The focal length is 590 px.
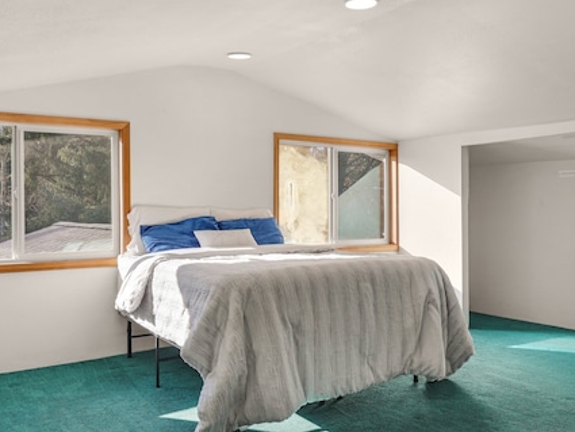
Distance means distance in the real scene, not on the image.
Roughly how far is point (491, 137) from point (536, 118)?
0.55 meters

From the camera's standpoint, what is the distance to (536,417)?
3168 mm

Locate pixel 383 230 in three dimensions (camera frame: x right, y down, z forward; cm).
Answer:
(104, 16, 636)

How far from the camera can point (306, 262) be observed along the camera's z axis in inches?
135

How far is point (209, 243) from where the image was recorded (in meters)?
4.61

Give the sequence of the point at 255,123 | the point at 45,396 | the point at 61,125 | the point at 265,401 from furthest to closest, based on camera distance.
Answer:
the point at 255,123, the point at 61,125, the point at 45,396, the point at 265,401

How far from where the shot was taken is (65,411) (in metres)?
3.38

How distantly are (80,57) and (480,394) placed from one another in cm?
309

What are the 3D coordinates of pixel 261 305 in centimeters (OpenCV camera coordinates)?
(-13, 45, 298)

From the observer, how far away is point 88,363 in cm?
441

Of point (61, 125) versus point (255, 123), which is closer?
point (61, 125)

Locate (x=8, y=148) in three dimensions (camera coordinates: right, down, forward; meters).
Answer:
(-2.02, -0.49, 4.32)

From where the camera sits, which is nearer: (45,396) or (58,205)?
(45,396)

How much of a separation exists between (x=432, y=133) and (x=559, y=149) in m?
1.16

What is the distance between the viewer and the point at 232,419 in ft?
9.49

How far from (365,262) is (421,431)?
3.14 feet

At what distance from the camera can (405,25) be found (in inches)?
143

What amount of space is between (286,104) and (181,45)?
195 centimetres

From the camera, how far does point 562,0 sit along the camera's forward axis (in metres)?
3.03

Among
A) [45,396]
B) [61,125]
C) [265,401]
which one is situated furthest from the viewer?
[61,125]

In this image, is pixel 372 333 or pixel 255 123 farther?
pixel 255 123

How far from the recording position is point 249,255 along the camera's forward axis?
4.09 m

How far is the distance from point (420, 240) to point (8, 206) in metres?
3.80
